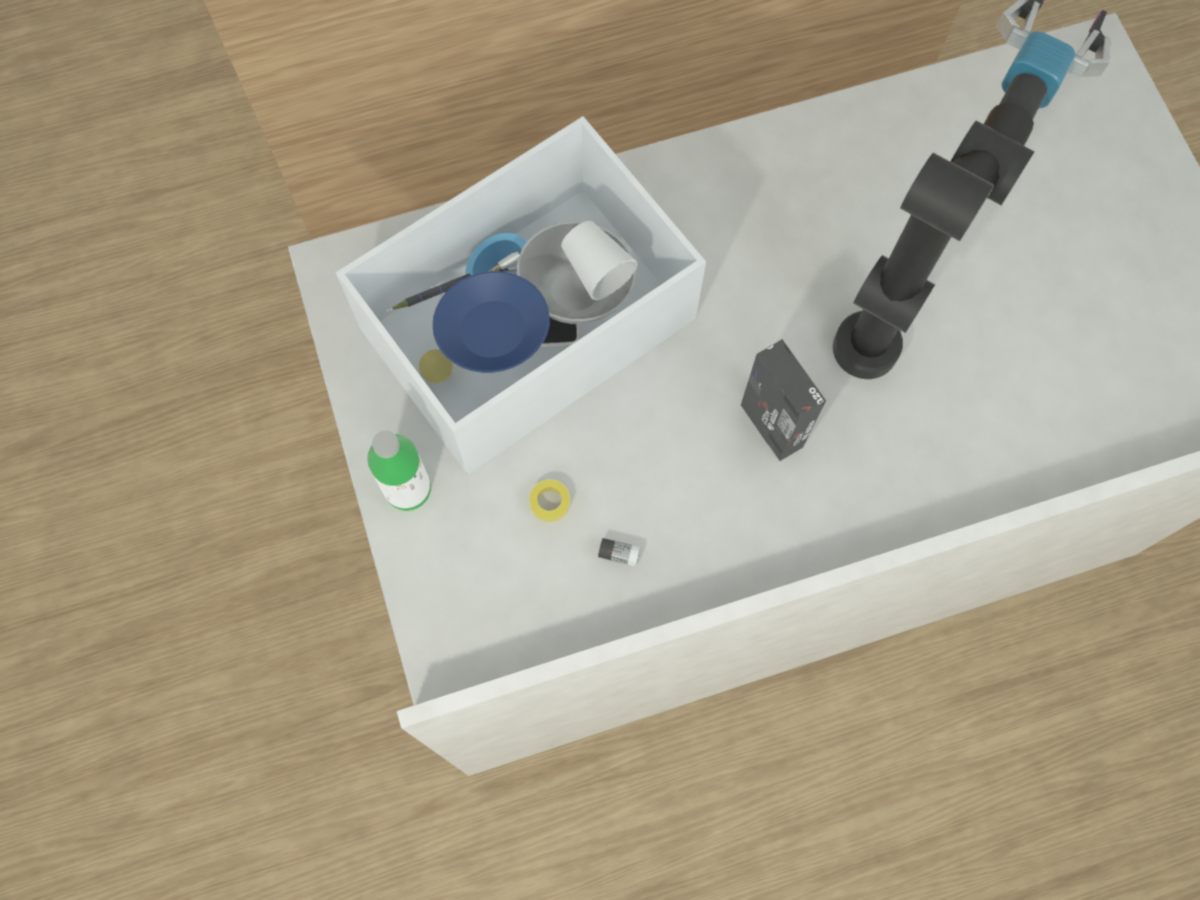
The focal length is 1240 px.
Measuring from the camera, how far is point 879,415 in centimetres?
166.6

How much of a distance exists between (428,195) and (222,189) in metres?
0.493

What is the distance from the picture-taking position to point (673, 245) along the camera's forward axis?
1590mm

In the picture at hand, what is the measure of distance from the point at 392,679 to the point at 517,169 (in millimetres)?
1046

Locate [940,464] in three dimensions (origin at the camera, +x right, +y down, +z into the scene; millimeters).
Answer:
(450, 19, 1644)

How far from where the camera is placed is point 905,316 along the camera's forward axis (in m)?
1.501

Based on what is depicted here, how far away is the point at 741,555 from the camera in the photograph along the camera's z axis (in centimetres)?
160.4

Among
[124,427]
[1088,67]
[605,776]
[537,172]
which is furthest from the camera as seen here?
[124,427]

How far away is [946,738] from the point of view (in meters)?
2.219

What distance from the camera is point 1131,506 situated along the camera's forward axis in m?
1.669

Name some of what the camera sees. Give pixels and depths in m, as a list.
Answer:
- box (781, 400): 1.508 m
- plate (491, 322): 1.573 m

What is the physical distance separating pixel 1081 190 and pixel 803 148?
40.0 cm

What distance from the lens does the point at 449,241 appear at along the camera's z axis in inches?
64.75

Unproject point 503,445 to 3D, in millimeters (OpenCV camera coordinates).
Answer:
(-127, -6, 1633)

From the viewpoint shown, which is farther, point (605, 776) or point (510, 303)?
point (605, 776)

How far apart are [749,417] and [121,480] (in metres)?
1.320

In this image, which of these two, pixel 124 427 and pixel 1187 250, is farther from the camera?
pixel 124 427

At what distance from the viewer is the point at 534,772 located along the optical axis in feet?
7.211
